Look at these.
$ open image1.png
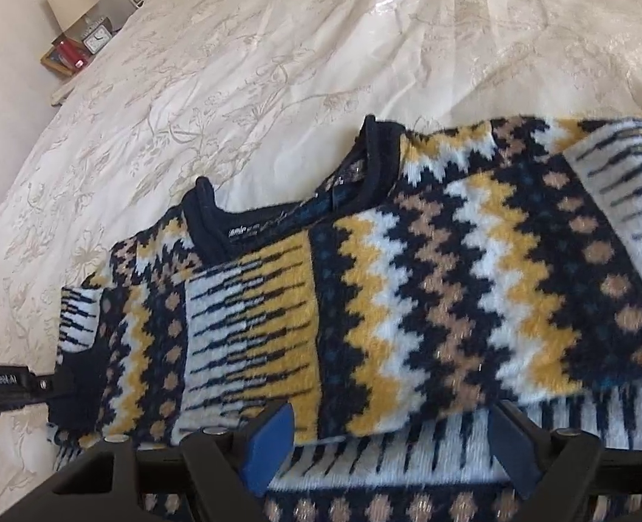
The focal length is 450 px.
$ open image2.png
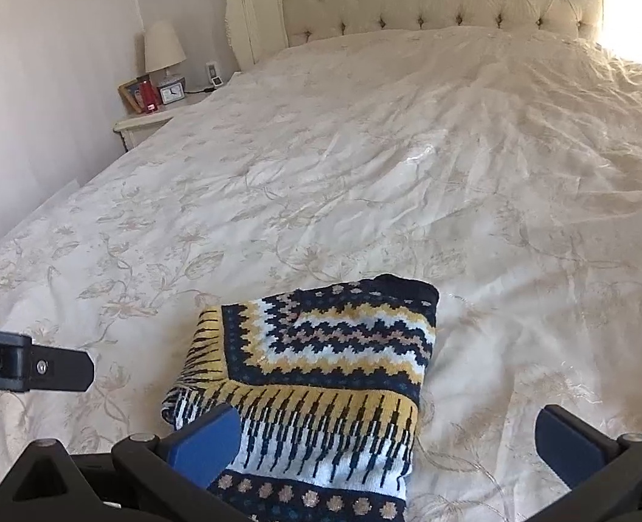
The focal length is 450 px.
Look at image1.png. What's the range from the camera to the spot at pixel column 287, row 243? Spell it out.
twenty-six centimetres
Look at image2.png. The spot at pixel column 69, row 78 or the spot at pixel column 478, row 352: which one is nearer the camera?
the spot at pixel column 478, row 352
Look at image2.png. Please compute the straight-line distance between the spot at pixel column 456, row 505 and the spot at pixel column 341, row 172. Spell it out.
sixty-one centimetres
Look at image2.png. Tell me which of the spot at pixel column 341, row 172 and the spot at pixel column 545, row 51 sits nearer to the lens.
the spot at pixel column 341, row 172
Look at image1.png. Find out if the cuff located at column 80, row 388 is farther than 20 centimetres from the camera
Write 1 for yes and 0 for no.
1
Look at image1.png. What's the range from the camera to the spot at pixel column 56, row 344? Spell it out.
thirty-seven centimetres
